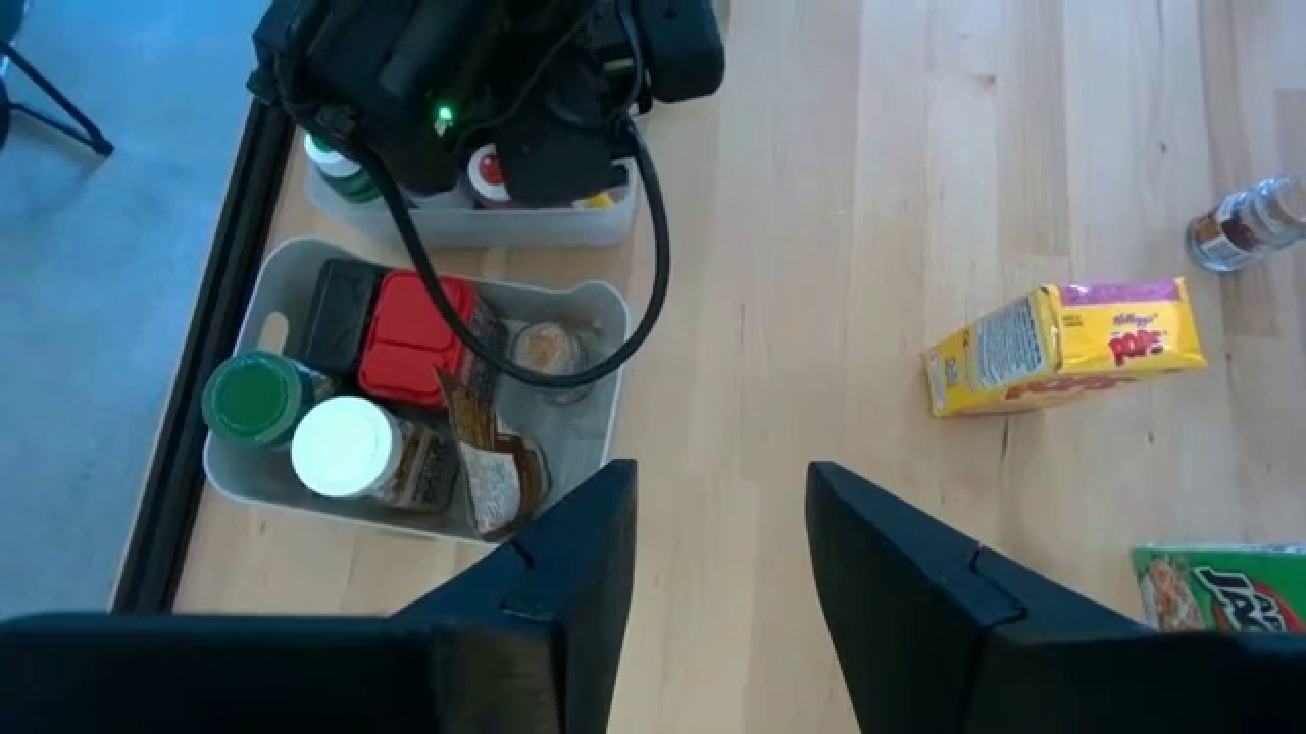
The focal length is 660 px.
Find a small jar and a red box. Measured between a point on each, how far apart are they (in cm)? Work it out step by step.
Small jar: pixel (374, 457), depth ≈ 28.7 cm
Red box: pixel (415, 347), depth ≈ 32.8 cm
Difference in the image plane ≈ 5.0 cm
Depth difference = 32.8 − 28.7 = 4.1 cm
Total distance = √(difference in the image plane² + depth difference²) = √(5.0² + 4.1²) = 6.5 cm
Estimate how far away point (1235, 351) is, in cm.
40.9
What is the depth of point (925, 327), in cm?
41.4
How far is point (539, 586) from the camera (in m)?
0.064
